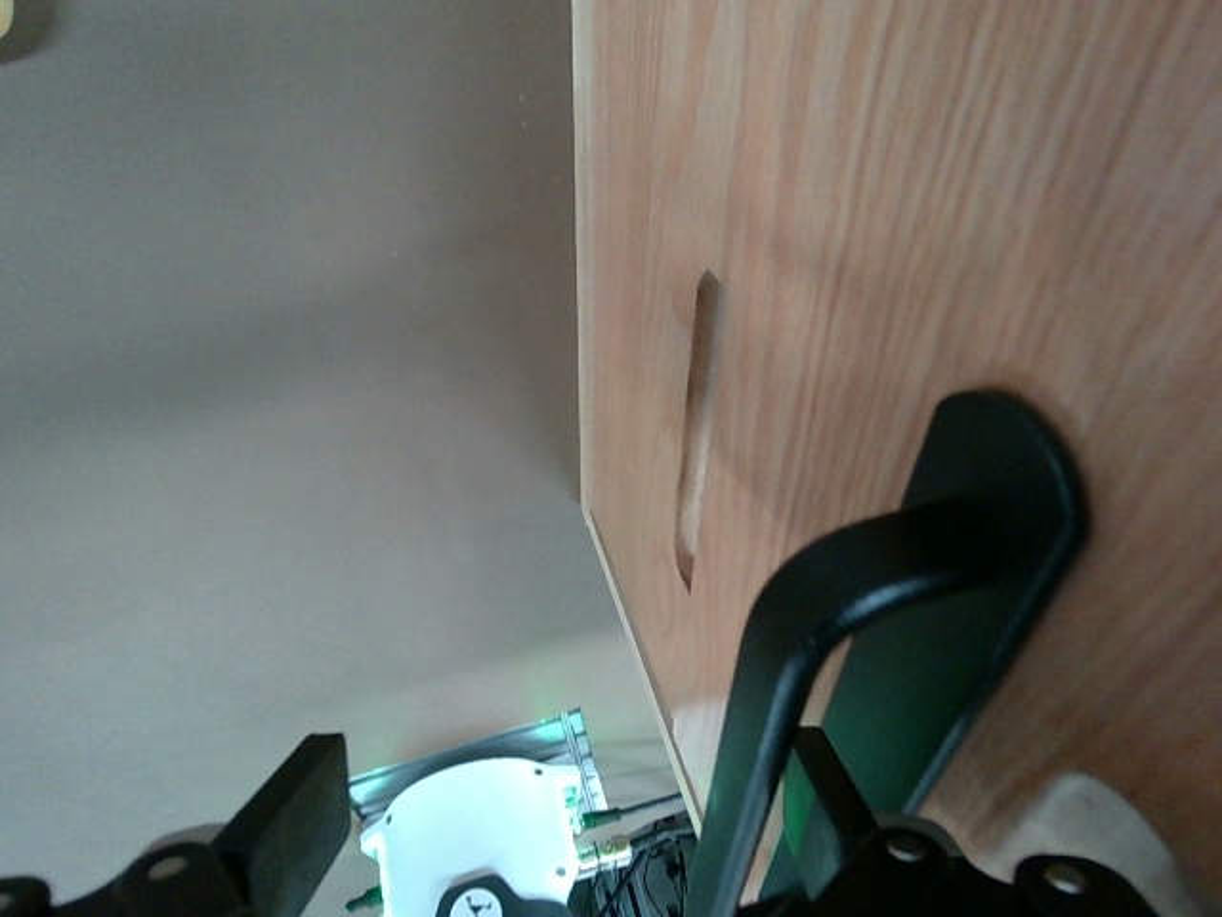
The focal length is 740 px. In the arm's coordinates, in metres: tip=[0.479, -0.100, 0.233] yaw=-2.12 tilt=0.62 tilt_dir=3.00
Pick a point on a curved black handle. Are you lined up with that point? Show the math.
Curved black handle: at (842, 591)
Going straight down, the gripper lands at: (443, 253)
Offset right in the picture ≈ 0.037 m
Offset up in the picture ≈ 0.064 m, after correcting for the viewing angle (in raw pixels, the point is below the landing spot)
Picture right, in the arm's axes = (cos(yaw), sin(yaw)) = (cos(-2.12), sin(-2.12)) = (-0.522, -0.853)
Picture up, in the arm's axes = (-sin(yaw), cos(yaw)) = (0.853, -0.522)
Move = offset right · picture right + offset up · picture up = 0.037 · (-0.522, -0.853) + 0.064 · (0.853, -0.522) = (0.035, -0.065) m
New position = tip + move = (0.479, -0.100) + (0.035, -0.065) = (0.514, -0.165) m
Length of the move = √(0.035² + (-0.065)²) = 0.074 m
Lined up (within 0.02 m)? 0.074 ≥ 0.02, so no
